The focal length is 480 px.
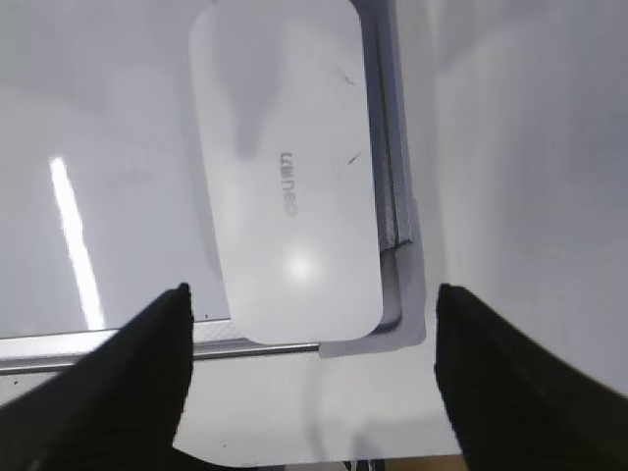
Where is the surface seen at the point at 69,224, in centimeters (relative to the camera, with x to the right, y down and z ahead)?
(-11.5, 0.3, 22.6)

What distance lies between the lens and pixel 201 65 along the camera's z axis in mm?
174

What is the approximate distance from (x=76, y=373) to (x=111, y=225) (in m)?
0.156

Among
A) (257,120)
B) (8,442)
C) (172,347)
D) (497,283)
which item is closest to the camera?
(8,442)

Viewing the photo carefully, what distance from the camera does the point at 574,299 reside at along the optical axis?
22.3 cm

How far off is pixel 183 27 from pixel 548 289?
0.197 metres

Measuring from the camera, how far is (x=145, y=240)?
22.5cm

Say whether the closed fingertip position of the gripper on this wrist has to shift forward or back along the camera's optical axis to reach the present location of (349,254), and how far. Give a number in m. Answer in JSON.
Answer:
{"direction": "forward", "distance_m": 0.062}

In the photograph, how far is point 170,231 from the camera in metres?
0.222

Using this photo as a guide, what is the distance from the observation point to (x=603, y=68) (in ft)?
0.647

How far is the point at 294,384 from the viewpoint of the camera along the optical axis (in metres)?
0.246

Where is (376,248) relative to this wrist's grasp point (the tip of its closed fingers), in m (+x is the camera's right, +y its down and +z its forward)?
(0.024, -0.014, 0.061)

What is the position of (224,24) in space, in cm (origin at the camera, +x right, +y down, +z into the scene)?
(-3.3, -6.9, 17.2)

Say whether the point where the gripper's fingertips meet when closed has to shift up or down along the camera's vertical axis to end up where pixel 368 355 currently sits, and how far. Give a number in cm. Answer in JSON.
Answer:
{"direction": "down", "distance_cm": 4.3}

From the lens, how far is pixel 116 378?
80 mm

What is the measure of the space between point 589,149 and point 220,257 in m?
0.160

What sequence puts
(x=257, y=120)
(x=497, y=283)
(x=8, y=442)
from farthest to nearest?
1. (x=497, y=283)
2. (x=257, y=120)
3. (x=8, y=442)

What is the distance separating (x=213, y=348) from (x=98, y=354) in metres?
0.155

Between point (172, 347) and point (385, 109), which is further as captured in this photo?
point (385, 109)

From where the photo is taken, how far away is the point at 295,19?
0.169 metres

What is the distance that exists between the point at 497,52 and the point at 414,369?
15.0cm

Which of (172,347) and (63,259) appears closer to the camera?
(172,347)

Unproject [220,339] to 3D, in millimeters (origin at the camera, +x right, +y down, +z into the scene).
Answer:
(-46, 59, 234)

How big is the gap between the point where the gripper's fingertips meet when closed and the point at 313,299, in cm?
7.0

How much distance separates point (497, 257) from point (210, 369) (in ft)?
0.497

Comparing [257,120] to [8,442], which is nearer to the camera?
[8,442]

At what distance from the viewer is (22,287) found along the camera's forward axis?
236 mm
